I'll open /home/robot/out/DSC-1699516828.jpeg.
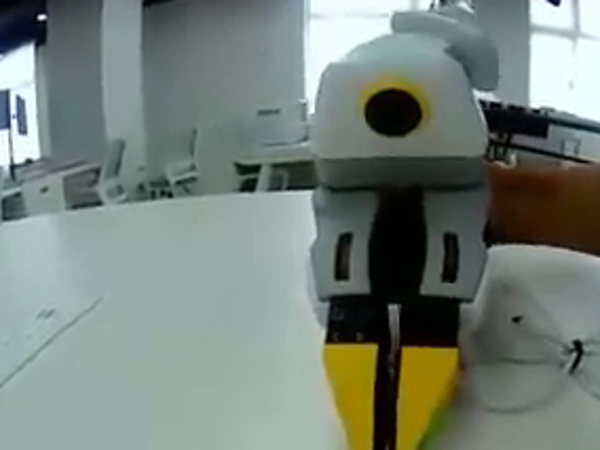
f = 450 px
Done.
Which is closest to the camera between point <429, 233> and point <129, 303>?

point <429, 233>

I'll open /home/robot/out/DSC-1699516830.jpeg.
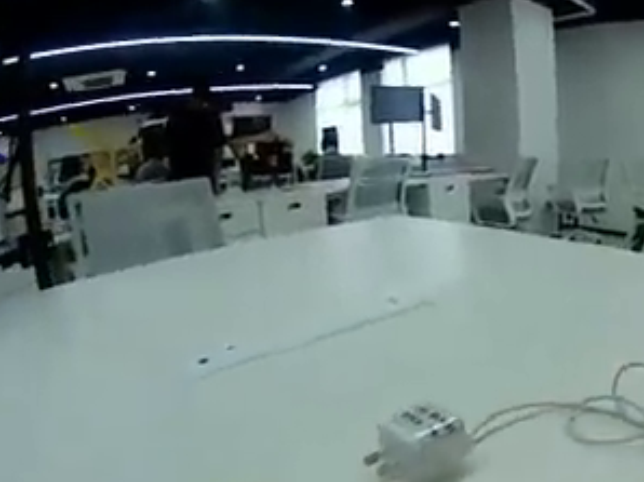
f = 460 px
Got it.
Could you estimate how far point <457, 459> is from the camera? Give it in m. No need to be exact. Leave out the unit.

0.23

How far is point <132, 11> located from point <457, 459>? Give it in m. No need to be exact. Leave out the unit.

4.78

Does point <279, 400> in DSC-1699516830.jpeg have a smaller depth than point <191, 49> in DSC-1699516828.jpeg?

Yes.

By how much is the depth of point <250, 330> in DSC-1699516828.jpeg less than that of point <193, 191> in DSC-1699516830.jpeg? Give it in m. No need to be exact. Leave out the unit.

1.21

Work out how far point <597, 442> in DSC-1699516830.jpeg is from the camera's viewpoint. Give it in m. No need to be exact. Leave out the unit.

0.22

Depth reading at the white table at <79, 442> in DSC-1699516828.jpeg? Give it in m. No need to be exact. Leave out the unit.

0.17

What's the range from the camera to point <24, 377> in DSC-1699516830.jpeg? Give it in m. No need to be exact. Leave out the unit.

0.42

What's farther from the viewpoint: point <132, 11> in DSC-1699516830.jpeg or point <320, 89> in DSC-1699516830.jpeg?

point <320, 89> in DSC-1699516830.jpeg

